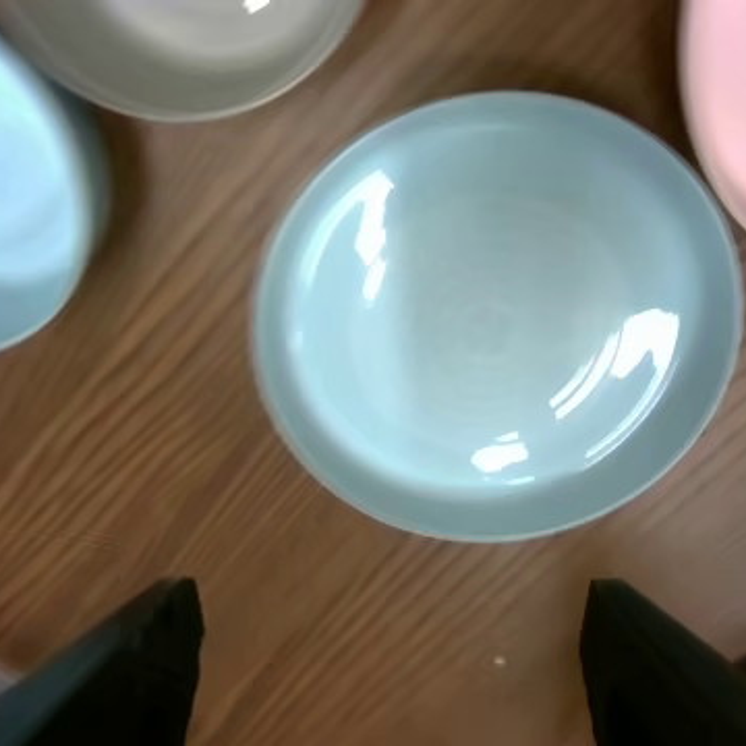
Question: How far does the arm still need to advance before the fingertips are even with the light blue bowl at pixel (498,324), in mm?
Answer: 187

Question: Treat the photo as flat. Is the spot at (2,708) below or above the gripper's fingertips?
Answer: Below.

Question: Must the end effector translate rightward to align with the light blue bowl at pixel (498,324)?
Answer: Yes.

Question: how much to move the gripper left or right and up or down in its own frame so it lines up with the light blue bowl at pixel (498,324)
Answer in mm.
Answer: right by 47, down by 26

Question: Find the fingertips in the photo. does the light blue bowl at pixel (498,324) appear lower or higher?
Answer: Higher.

